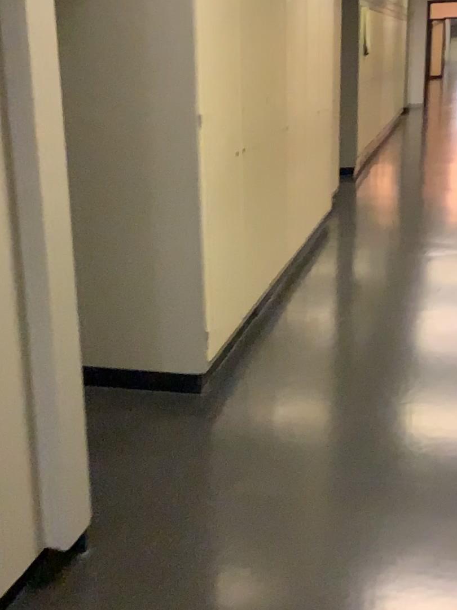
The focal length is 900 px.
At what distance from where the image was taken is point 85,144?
3584 millimetres

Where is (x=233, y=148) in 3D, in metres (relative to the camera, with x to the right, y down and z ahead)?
(0.02, -0.71, 4.07)

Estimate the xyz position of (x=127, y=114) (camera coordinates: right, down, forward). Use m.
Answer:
(-0.39, -0.74, 3.49)

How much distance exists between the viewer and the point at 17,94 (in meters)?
2.10

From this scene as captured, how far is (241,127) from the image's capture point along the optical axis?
4226mm

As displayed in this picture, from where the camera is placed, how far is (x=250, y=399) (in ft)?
12.2

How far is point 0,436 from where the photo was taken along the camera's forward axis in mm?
2242

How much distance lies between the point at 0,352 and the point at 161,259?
4.86ft

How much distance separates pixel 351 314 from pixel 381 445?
1565mm

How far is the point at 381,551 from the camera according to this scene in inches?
102

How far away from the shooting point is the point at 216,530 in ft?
8.92

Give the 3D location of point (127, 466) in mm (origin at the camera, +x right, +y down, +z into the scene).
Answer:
(-352, 563, 3137)

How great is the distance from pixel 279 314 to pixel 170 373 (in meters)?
1.20

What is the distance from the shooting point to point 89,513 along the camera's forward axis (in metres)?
2.80

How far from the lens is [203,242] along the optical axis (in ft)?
12.2
